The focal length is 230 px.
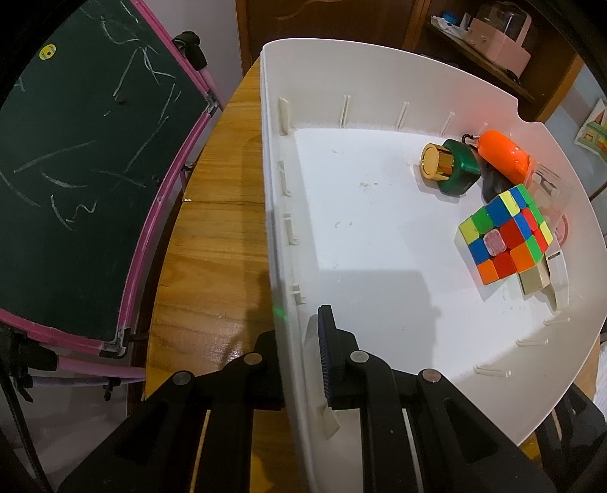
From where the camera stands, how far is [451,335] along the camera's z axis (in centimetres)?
13.1

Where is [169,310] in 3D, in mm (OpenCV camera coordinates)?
(-90, 38, 133)

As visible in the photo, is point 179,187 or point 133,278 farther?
point 179,187

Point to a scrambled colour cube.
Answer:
(507, 235)

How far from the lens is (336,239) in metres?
0.152

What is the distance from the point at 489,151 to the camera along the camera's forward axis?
160 millimetres

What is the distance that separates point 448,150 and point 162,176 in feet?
1.267

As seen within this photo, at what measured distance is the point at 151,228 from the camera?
0.987 ft

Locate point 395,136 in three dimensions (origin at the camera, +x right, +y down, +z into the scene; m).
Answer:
(0.088, -0.113, 0.194)

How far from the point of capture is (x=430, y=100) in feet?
0.533

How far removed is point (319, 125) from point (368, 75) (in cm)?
6.6

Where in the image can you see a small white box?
(558, 273)

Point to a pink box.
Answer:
[497, 42]

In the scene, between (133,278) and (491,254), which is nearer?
(491,254)

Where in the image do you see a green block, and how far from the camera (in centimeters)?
(461, 169), 14.2 centimeters

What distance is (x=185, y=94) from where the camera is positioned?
31.8 cm

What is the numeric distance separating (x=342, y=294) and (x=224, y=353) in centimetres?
8.1

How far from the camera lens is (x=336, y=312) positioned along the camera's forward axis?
13.5 cm

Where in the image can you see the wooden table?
[216, 247]

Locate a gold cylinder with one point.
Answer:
(434, 161)

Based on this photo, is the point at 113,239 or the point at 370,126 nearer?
the point at 370,126

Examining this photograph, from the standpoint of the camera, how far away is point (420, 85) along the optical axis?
14.8 centimetres

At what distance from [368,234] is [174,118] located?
0.383 meters
